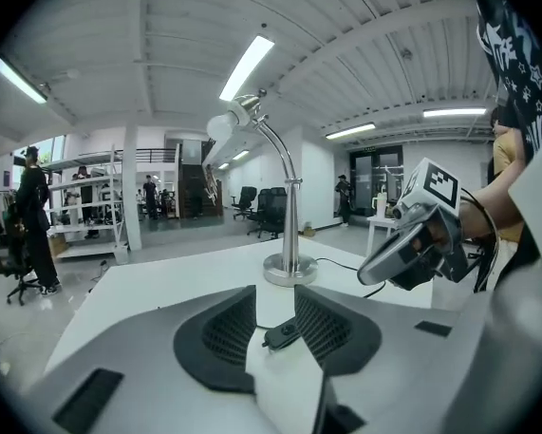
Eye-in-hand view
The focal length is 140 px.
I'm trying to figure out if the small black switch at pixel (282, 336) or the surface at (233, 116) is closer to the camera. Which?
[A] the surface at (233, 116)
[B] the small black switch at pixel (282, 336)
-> B
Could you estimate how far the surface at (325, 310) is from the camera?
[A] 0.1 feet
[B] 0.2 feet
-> B
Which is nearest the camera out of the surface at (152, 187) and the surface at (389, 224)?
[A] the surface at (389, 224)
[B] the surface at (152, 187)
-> A
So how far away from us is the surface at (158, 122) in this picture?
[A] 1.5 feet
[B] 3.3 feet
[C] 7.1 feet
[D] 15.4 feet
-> C
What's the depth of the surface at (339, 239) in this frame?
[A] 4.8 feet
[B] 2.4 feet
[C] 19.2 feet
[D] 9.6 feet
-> D
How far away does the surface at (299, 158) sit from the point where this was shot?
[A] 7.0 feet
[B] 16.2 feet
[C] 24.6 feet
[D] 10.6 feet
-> D
